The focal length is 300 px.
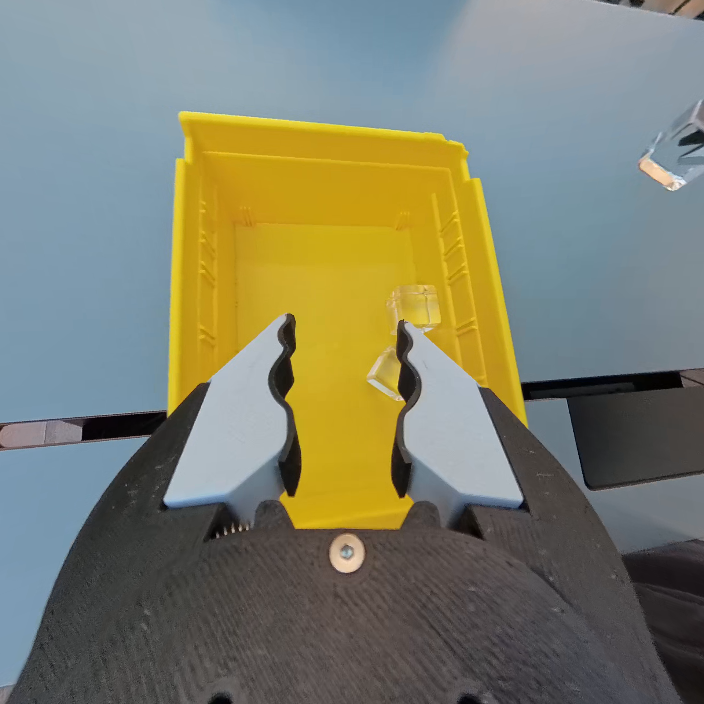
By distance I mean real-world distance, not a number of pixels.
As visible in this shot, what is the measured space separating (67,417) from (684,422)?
622 millimetres

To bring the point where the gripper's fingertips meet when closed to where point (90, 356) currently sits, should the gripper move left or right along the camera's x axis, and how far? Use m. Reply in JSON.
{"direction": "left", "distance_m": 0.221}

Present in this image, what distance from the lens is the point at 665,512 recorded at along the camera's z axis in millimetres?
315

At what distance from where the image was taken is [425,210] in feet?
0.953

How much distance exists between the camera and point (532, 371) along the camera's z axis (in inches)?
12.61

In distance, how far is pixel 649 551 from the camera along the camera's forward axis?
0.996ft

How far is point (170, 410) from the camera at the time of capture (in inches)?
6.28

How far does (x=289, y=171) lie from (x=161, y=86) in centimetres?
20.7

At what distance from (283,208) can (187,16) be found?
0.887 ft

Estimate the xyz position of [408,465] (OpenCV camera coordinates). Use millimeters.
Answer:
(14, 27, 71)

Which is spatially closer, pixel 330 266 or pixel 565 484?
pixel 565 484

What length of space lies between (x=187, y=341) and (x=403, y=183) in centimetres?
22.3

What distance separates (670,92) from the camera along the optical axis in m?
0.451

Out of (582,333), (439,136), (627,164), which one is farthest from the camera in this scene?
(627,164)

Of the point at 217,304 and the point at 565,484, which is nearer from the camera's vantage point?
the point at 565,484

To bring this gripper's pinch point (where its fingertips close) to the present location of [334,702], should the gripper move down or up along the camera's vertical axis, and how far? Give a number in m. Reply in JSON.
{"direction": "down", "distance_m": 0.058}

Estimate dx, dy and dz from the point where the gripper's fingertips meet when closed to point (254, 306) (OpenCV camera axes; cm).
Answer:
(-9.2, -2.9, 12.7)

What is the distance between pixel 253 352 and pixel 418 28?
523 millimetres

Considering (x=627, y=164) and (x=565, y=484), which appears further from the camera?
(x=627, y=164)

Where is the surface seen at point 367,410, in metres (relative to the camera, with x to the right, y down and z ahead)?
(0.015, 0.055, 0.279)

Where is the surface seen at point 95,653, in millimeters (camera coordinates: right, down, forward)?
(-35, 41, 40)

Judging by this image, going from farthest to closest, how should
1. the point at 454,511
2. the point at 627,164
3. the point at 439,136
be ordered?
the point at 627,164, the point at 439,136, the point at 454,511

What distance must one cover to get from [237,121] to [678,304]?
0.528 metres

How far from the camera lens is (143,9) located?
321mm

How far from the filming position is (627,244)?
1.241 feet

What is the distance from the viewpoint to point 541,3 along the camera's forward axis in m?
0.439

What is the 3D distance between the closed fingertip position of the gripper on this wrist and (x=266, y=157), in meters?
0.168
